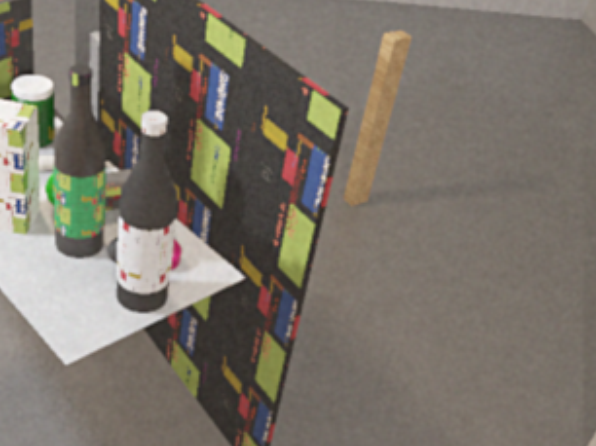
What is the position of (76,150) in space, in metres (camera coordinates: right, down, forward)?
(-0.307, -0.100, 1.089)

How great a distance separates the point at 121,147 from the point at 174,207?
1.164 m

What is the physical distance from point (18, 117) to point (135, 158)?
972 mm

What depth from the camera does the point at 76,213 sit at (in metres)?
1.149

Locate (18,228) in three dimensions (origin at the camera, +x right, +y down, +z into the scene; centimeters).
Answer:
(-43.5, 0.9, 121.5)

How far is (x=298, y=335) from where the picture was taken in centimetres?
245.7

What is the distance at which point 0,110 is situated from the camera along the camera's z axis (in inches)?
45.00

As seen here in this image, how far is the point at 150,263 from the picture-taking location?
107.9 cm

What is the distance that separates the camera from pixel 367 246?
2.882 meters

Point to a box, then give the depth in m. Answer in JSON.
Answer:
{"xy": [6, 166], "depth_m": 1.147}

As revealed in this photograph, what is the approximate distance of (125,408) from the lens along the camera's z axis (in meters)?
2.121

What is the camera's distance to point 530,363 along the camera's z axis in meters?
2.542

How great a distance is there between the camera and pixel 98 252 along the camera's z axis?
3.994 feet
